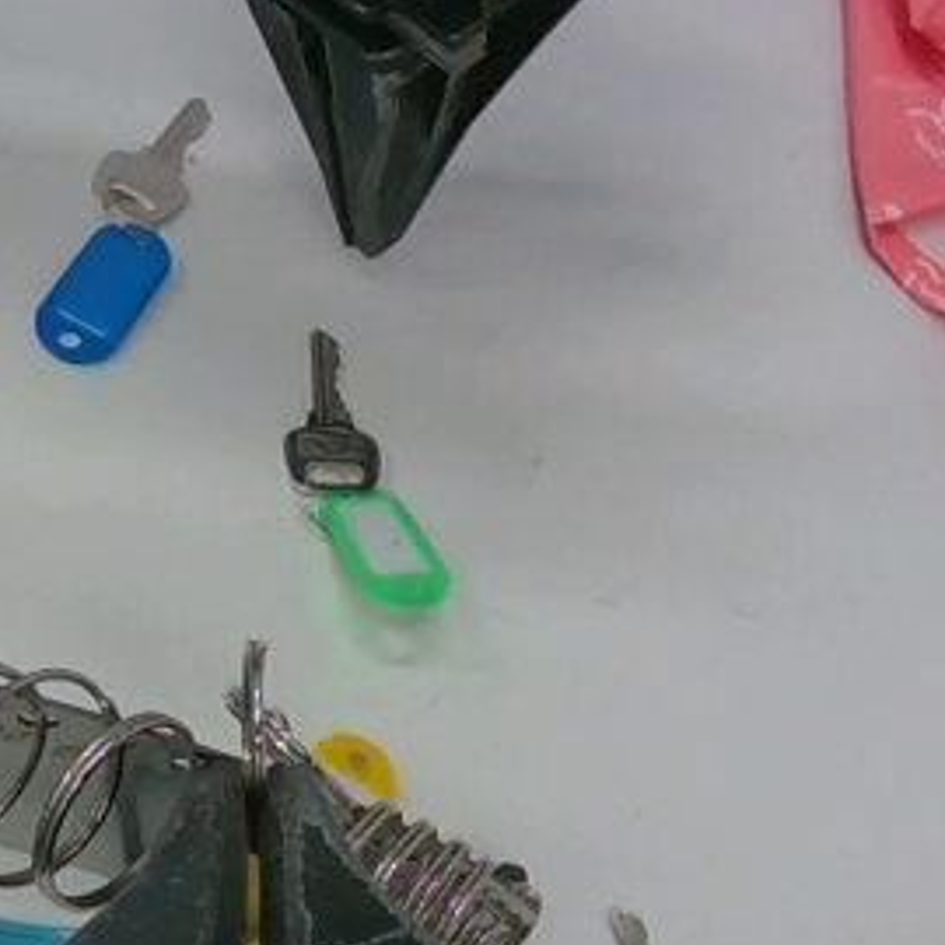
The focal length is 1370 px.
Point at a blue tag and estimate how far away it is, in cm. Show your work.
Pixel: (124, 264)
Edges: (71, 270), (139, 319)
Apparent span = √((139 - 71)² + (319 - 270)²) = 84 px
Actual span ≈ 2.1 cm
Depth = focal length × actual span / apparent span = 1370 × 2.1 / 84 = 34.2 cm
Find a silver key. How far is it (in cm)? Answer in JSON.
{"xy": [141, 190], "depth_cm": 36.9}
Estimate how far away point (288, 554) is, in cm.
33.5
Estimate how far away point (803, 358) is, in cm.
42.8
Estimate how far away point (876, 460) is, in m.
0.42
